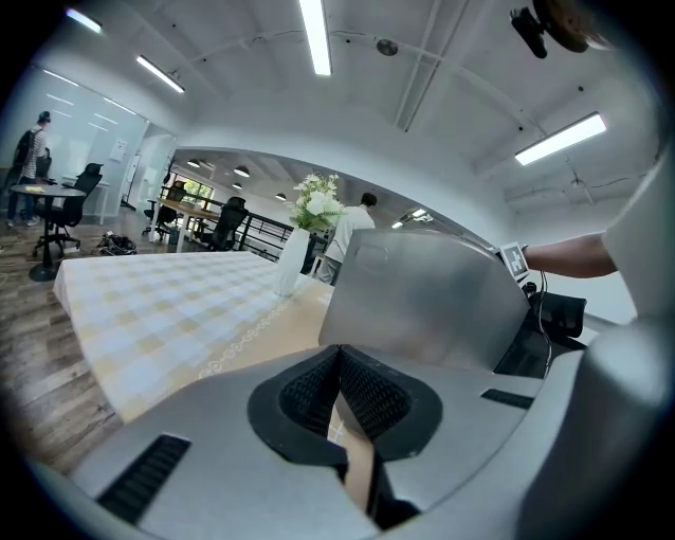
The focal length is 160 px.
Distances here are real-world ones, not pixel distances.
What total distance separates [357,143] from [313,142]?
2.435 feet

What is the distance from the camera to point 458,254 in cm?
10.6

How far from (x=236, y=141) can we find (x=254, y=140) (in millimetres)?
438

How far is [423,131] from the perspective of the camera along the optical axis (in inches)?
82.36

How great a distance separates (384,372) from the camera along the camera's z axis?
0.071 metres

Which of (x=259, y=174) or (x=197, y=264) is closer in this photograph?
(x=197, y=264)

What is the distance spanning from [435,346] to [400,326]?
35 millimetres

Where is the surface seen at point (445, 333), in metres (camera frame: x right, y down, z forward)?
(0.089, 0.052, 0.112)

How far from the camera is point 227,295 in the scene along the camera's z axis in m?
0.357

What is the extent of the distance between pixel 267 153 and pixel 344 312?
3.313 m

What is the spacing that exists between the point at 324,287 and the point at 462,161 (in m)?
3.401

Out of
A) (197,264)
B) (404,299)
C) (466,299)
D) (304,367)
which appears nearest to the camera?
(304,367)

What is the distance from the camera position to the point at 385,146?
2243 millimetres

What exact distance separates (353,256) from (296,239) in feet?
0.878

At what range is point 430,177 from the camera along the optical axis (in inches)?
89.54

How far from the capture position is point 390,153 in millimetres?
2260

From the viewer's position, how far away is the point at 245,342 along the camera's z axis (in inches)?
9.66

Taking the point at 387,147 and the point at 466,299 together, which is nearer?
the point at 466,299

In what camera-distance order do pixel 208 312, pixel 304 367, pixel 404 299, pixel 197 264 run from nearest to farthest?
pixel 304 367
pixel 404 299
pixel 208 312
pixel 197 264

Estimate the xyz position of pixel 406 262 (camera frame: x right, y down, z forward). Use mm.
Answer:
(65, -7, 144)

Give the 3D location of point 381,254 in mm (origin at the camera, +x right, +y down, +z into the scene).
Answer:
(52, -18, 185)

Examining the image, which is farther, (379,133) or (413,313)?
(379,133)

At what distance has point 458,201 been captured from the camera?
2.289 metres
